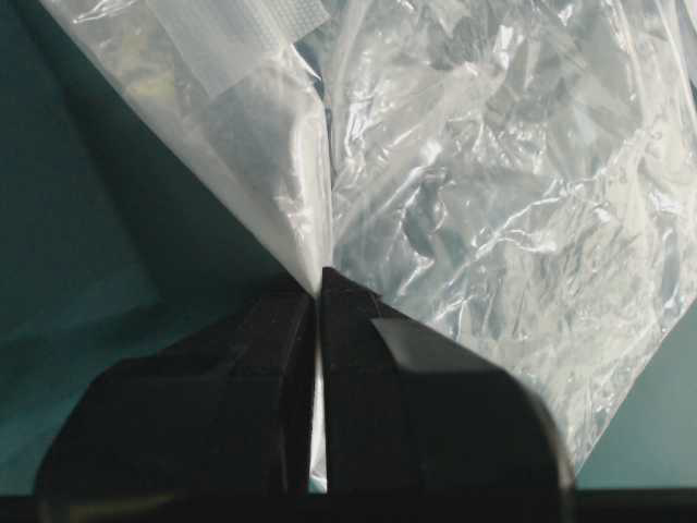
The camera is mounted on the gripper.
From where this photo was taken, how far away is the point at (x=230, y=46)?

0.155m

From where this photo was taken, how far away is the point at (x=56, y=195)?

0.118m

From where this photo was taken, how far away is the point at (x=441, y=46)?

0.180m

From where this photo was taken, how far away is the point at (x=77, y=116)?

0.122m

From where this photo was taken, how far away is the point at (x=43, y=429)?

0.119m

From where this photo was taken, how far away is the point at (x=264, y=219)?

0.161m

